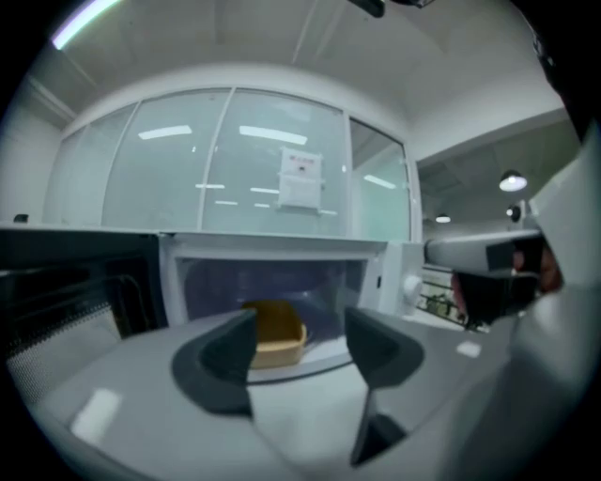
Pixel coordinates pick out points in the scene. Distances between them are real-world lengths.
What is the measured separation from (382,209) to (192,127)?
2.09 metres

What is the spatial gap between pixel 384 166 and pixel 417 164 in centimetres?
52.7

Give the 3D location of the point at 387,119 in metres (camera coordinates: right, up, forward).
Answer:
(1.077, 1.539, 1.299)

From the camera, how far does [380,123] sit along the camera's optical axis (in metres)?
1.27

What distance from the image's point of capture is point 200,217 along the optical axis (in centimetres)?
83.7

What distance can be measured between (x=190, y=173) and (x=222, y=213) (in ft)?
1.33

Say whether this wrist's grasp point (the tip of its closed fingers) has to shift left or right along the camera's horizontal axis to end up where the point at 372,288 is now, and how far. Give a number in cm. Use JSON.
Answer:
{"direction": "right", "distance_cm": 11.4}

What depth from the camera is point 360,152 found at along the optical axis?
137.2 cm

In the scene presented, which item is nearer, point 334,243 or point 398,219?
point 334,243

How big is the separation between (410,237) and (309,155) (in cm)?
138.3

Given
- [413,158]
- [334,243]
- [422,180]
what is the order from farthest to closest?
[422,180]
[413,158]
[334,243]

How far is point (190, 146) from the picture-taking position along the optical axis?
788 millimetres

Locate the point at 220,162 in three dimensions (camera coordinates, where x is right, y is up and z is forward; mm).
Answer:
(-590, 563, 860)

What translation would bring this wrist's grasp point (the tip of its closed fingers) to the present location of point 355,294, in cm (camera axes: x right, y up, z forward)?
(9.0, -4.5, 13.3)

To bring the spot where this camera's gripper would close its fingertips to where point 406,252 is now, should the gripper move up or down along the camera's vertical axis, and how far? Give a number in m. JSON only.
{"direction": "up", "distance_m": 0.035}

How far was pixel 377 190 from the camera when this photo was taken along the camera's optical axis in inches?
61.03

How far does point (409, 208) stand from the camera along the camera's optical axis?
139.8 centimetres

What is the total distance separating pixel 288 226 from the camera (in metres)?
1.01

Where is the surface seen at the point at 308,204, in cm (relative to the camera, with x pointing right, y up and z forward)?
(4.7, 27.6, 103.9)

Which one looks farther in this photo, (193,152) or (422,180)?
(422,180)

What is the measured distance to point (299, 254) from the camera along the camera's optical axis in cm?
18.3

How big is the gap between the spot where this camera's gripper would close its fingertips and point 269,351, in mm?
139

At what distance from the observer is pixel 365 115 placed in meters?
1.21

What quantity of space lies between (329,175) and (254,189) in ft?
1.96

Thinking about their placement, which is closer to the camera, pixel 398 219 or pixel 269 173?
pixel 269 173

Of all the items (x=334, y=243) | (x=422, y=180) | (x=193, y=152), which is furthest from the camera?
(x=422, y=180)
